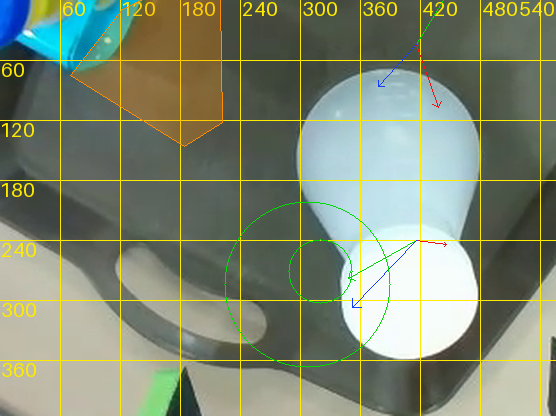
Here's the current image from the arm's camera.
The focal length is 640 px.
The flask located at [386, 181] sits 20.3 cm from the camera.
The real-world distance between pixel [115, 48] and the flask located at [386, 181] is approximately 14.8 cm.
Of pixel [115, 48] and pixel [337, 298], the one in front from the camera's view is pixel [115, 48].
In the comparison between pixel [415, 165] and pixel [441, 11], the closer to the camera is pixel [415, 165].
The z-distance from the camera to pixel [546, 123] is 28.5 cm.
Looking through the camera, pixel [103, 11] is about 24.9 cm away.
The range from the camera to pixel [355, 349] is 34.1 cm.
